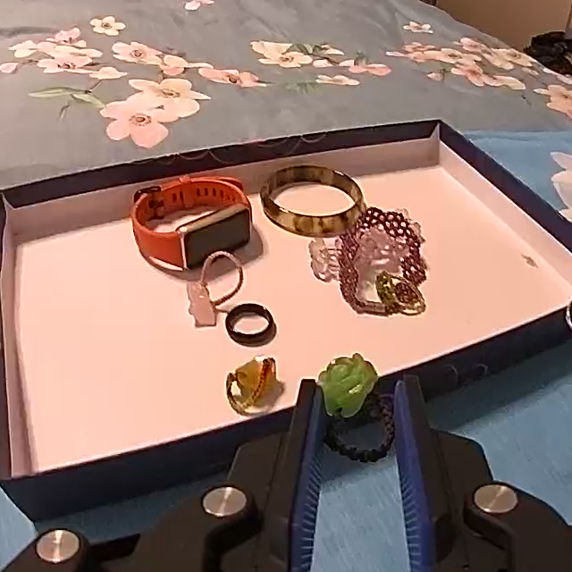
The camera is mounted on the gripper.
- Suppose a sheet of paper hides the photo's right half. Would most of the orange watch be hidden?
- No.
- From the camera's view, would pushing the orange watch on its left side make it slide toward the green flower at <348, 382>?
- Yes.
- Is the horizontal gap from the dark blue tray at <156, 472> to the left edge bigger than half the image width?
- No.
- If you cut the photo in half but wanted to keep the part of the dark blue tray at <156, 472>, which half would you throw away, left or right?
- Right.
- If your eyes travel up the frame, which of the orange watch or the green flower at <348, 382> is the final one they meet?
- The orange watch.
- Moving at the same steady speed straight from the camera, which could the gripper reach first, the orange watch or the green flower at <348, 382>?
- The green flower.
